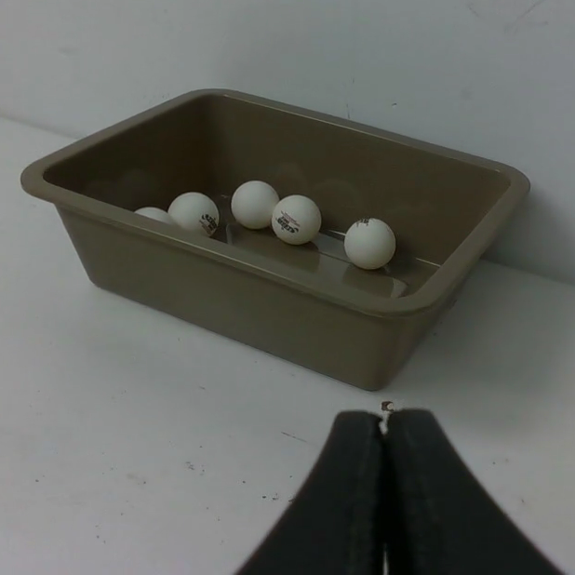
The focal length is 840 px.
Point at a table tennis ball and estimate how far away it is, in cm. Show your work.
Location: (297, 213)
Edge pixels: (271, 219), (321, 219)
Size in the image = 321 - 271 = 50 px
Actual size ≈ 4.0 cm
Distance = focal length · actual size / size in the image = 840 · 4.0 / 50 = 67.2 cm
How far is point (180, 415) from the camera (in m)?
0.51
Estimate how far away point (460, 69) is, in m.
0.64
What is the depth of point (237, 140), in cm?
72.8
